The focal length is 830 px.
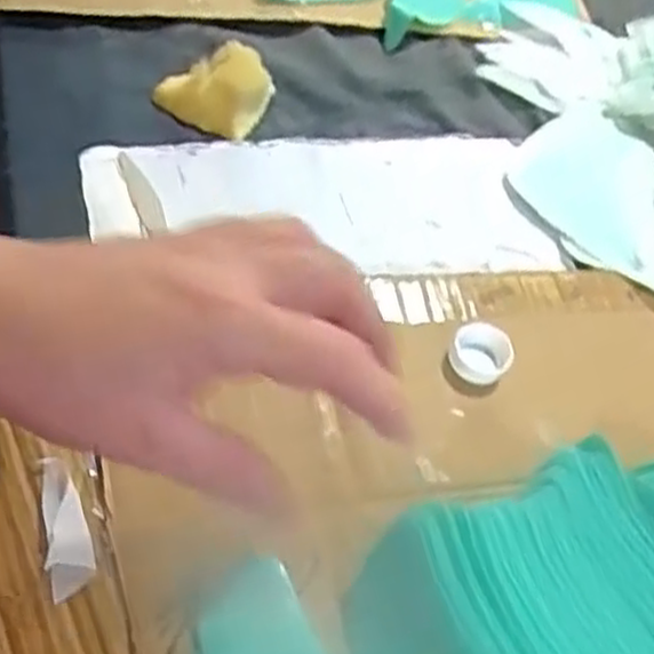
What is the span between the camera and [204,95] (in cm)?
55.6

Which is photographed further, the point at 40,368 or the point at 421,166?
the point at 421,166

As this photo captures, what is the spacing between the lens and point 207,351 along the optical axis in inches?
10.10

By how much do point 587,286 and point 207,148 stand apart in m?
0.249

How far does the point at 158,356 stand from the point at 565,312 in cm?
31.5

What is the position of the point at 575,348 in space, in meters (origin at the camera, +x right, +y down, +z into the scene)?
(0.139, 0.015, 0.490)

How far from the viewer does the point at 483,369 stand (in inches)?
18.14

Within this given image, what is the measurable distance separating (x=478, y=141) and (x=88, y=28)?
0.909ft

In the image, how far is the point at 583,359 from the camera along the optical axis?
1.599 feet

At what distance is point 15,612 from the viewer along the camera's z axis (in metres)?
0.348

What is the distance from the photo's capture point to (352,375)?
0.895ft

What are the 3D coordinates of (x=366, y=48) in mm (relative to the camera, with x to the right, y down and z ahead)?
(24, -193, 644)

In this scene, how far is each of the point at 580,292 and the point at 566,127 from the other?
15.9 centimetres

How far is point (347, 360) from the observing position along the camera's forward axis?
271 millimetres

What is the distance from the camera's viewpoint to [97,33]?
1.972ft

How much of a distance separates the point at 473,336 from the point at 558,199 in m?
0.162

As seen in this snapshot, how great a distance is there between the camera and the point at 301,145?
0.569 metres

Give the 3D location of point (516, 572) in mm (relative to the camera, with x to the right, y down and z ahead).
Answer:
(79, 104, 346)
